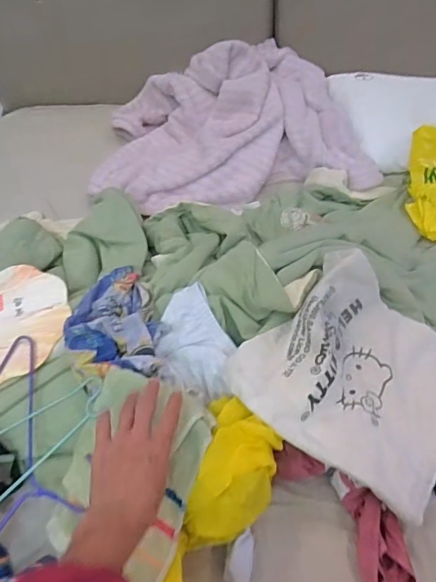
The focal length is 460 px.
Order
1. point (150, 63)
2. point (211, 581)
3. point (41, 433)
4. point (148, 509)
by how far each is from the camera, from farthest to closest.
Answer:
point (150, 63), point (41, 433), point (211, 581), point (148, 509)

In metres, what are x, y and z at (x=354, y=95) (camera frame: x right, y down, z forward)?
(0.386, -0.552, 1.300)

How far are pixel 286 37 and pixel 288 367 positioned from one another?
122.9 centimetres

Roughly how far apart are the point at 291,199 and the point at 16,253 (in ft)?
1.871

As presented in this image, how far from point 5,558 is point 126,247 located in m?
0.534

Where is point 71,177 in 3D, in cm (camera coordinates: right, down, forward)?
(-45.1, -34.8, 141.8)

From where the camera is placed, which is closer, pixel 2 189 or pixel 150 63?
pixel 2 189

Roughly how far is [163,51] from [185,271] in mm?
1039

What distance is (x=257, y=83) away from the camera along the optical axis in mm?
1261

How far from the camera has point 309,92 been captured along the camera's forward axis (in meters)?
1.268

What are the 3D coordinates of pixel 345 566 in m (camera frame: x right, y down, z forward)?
(0.155, 0.333, 0.558)

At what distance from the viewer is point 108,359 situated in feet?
2.148

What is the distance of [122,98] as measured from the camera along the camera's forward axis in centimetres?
155.7

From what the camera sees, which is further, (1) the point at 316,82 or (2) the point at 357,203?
(1) the point at 316,82

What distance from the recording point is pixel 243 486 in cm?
52.8

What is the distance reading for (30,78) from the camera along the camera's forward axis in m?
1.480

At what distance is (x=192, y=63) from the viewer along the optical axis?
1.303 metres

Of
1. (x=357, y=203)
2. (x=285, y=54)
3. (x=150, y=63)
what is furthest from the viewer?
(x=150, y=63)

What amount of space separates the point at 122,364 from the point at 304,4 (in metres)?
1.295

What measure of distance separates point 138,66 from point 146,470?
1429 mm

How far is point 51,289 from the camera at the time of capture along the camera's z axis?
75.5 cm

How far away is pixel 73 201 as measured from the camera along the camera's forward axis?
1426 millimetres

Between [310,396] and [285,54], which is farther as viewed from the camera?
[285,54]
